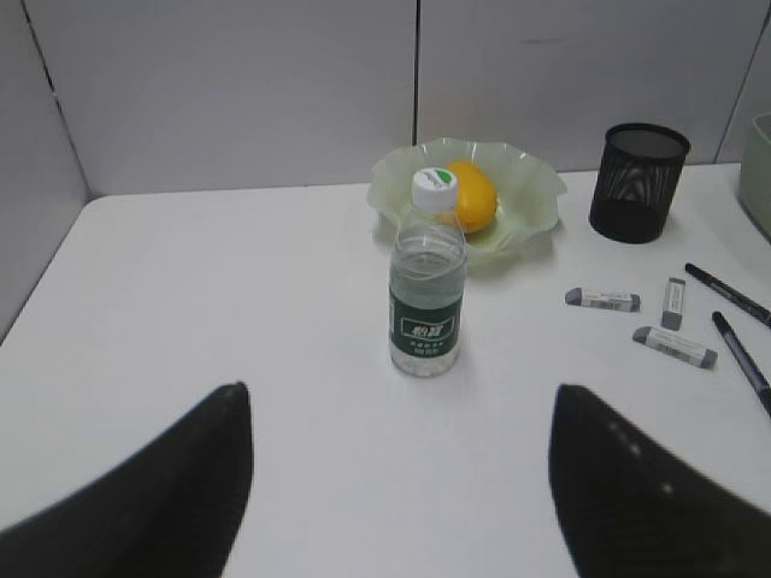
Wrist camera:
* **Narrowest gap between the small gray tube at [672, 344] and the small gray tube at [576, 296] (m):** 0.03 m
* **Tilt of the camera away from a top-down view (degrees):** 50°
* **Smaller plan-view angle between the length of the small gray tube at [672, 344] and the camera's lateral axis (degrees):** 36°
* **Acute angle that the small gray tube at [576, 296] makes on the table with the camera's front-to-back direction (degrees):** 75°
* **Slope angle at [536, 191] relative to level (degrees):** 62°
